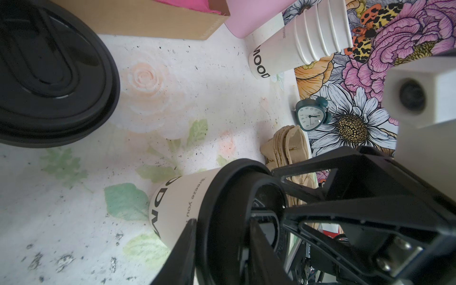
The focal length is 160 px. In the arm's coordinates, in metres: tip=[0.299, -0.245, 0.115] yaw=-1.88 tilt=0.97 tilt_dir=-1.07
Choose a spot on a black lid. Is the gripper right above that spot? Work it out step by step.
Black lid: at (60, 82)
Going straight down, the gripper lands at: (223, 228)
Error right in the picture ~ -0.078 m
Error up in the picture ~ 0.084 m
Picture right, in the arm's axes = (cos(yaw), sin(yaw)) = (cos(-1.88), sin(-1.88)) = (-0.304, -0.953)
Picture up, in the arm's axes = (-sin(yaw), cos(yaw)) = (0.953, -0.304)
Move = error right * picture right + error up * picture up = -0.078 * (-0.304, -0.953) + 0.084 * (0.953, -0.304) = (0.104, 0.049) m
Goal = tip + move = (0.299, -0.245) + (0.104, 0.049) = (0.403, -0.196) m
Distance to move = sqrt(0.104**2 + 0.049**2) = 0.115 m
Lined up (within 0.02 m)? 0.115 >= 0.02, so no
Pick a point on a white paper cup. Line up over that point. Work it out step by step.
White paper cup: at (325, 17)
Going straight down, the gripper lands at: (223, 228)
Error right in the picture ~ 0.196 m
Error up in the picture ~ 0.251 m
Picture right, in the arm's axes = (cos(yaw), sin(yaw)) = (cos(-1.88), sin(-1.88)) = (-0.304, -0.953)
Picture up, in the arm's axes = (-sin(yaw), cos(yaw)) = (0.953, -0.304)
Move = error right * picture right + error up * picture up = 0.196 * (-0.304, -0.953) + 0.251 * (0.953, -0.304) = (0.180, -0.263) m
Goal = tip + move = (0.299, -0.245) + (0.180, -0.263) = (0.479, -0.508) m
Distance to move = sqrt(0.180**2 + (-0.263)**2) = 0.319 m
Lined up already (within 0.02 m)? 0.319 >= 0.02, so no
